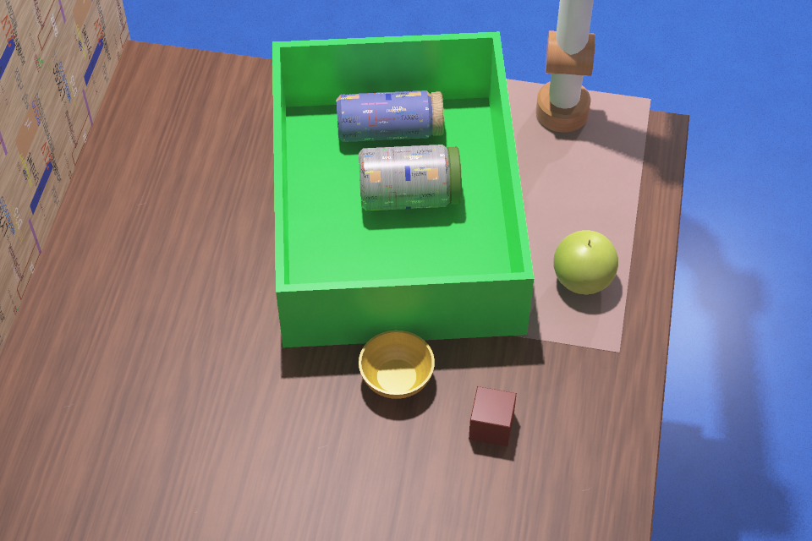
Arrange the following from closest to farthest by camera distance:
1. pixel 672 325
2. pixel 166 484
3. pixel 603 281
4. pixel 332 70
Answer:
pixel 166 484
pixel 603 281
pixel 332 70
pixel 672 325

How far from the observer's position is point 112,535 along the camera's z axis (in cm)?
164.3

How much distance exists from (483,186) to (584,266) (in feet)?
0.72

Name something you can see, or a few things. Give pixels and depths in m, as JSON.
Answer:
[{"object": "bowl", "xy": [396, 363], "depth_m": 1.770}]

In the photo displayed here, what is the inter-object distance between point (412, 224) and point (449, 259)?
73 millimetres

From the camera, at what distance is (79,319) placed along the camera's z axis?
181.2 centimetres

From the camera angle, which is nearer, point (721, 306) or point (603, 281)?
point (603, 281)

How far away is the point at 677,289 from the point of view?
2737 millimetres

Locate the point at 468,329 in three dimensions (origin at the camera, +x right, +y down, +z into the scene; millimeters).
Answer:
(76, 72, 1780)

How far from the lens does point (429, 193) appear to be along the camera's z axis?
6.085 ft

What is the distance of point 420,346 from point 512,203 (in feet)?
0.69

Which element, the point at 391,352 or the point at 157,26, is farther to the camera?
the point at 157,26

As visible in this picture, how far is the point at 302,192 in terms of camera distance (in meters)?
1.92

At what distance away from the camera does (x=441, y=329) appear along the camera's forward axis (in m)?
1.78

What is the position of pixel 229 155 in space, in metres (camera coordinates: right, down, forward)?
(-0.237, -0.155, 1.965)

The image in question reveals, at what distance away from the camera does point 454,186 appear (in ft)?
6.09

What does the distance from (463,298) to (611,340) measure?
0.668ft

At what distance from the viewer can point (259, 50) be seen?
10.149ft
